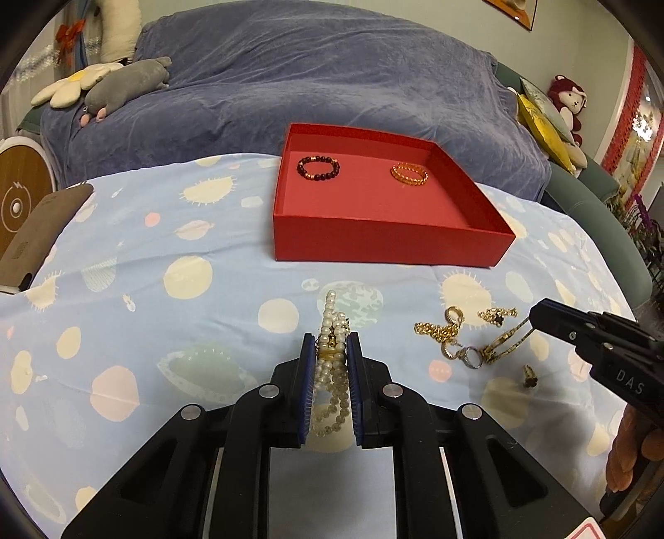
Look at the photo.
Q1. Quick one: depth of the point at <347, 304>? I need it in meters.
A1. ~0.196 meters.

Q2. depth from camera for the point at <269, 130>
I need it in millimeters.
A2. ~646 millimeters.

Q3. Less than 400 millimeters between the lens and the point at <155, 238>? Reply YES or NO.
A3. YES.

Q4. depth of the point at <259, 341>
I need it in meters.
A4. ~0.168 meters.

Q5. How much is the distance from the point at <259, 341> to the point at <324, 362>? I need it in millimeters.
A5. ~69 millimeters.

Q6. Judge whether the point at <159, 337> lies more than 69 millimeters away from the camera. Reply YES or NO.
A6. YES.

